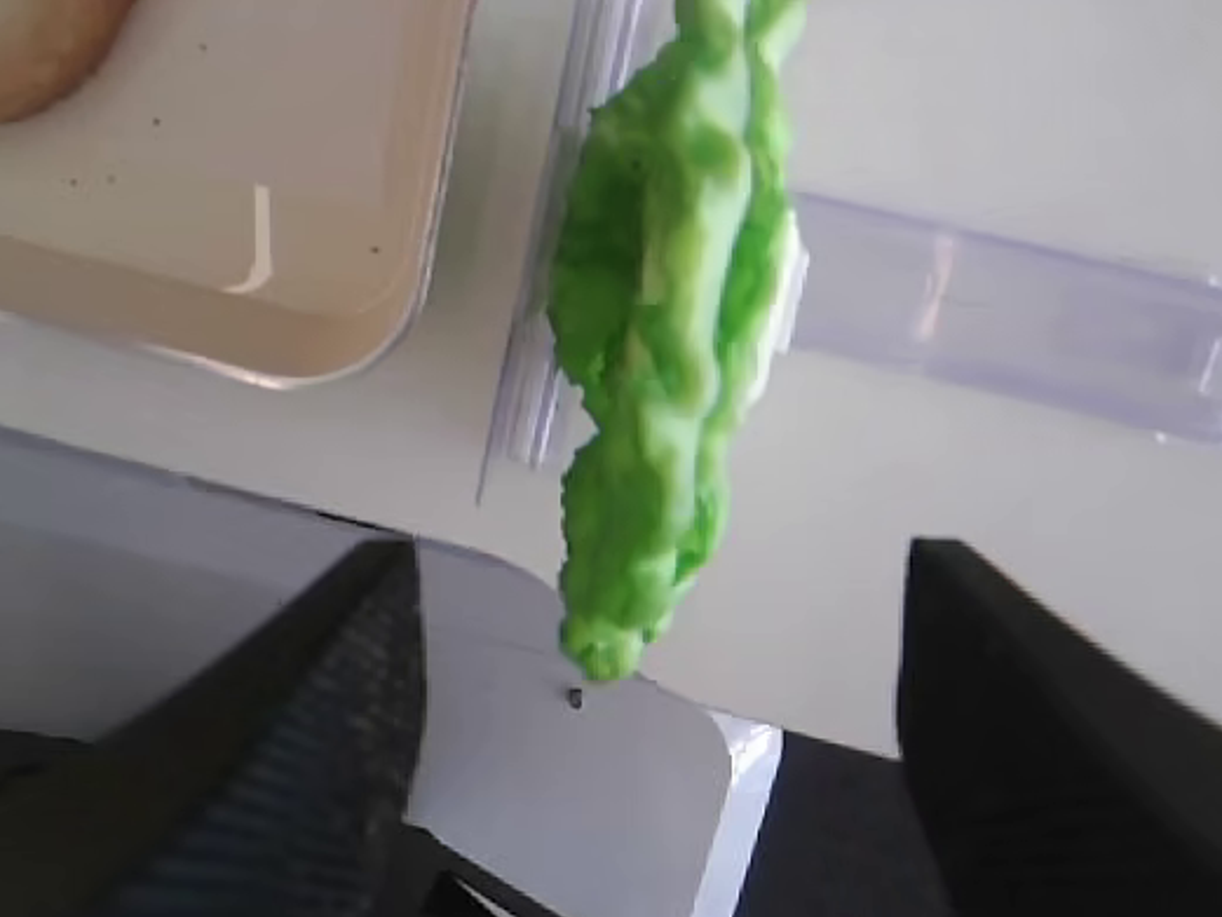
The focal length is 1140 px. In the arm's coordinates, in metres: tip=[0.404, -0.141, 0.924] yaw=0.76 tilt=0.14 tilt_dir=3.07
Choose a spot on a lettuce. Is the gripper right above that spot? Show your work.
Lettuce: at (671, 362)
Going straight down, the gripper lands at: (671, 555)
Offset right in the image ≈ 0.000 m
Offset up in the image ≈ 0.025 m
Image right, in the arm's axes = (cos(yaw), sin(yaw)) = (cos(0.76), sin(0.76)) = (0.725, 0.689)
Image up, in the arm's axes = (-sin(yaw), cos(yaw)) = (-0.689, 0.725)
Move = offset right · image right + offset up · image up = 0.000 · (0.725, 0.689) + 0.025 · (-0.689, 0.725) = (-0.017, 0.018) m
Goal = tip + move = (0.404, -0.141) + (-0.017, 0.018) = (0.387, -0.123) m
Distance to move = √((-0.017)² + 0.018²) = 0.025 m
Lined up (within 0.02 m)? 0.025 ≥ 0.02, so no
